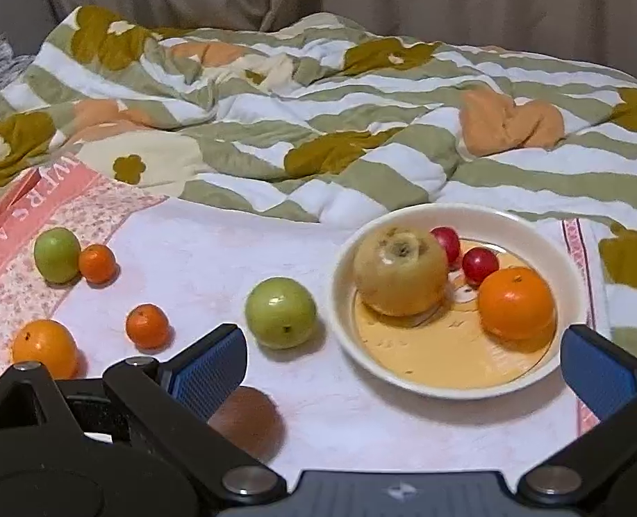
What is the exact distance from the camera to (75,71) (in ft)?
3.810

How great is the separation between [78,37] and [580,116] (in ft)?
4.013

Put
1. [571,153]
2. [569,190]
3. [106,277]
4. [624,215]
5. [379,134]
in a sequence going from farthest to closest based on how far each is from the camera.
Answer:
1. [379,134]
2. [571,153]
3. [569,190]
4. [624,215]
5. [106,277]

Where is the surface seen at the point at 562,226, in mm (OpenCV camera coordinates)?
(239, -29, 472)

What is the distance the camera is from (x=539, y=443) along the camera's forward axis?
0.309m

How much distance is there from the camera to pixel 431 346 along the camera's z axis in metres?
0.377

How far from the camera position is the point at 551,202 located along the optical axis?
770 millimetres

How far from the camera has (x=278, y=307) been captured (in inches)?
14.67

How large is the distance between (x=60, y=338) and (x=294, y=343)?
188 millimetres

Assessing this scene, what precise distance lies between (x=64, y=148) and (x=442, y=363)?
3.091 ft

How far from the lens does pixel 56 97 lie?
1140 millimetres

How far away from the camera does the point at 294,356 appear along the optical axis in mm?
392

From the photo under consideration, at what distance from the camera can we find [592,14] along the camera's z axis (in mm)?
1198

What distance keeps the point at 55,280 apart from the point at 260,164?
502mm

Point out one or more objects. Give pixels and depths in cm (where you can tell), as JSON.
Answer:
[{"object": "green-striped flowered quilt", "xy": [324, 128]}, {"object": "brownish fruit", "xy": [251, 423], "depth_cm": 32.0}, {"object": "cream bowl", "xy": [567, 267], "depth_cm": 38.1}, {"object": "orange", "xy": [516, 303], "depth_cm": 34.7}, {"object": "green apple", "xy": [282, 312], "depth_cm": 37.2}, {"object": "big yellow-brown fruit", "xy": [401, 270], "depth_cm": 36.8}]

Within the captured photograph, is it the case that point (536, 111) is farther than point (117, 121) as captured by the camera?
No

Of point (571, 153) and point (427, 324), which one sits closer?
point (427, 324)

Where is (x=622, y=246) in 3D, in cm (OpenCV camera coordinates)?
(38.1, -0.9, 57.8)
